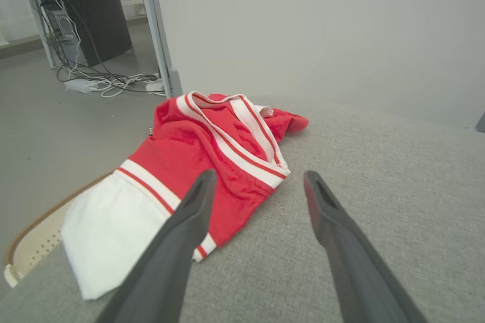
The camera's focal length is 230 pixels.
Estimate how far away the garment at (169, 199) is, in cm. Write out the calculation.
Physical size ≈ 21.2 cm
Edges: (83, 297), (255, 104)
Size in pixels = √((255 − 83)² + (297 − 104)²) = 259 px
Depth = focal length × physical size / size in pixels = 230 × 21.2 / 259 = 18.8 cm
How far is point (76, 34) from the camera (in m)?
1.370
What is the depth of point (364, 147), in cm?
26.8
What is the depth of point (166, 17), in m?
0.751
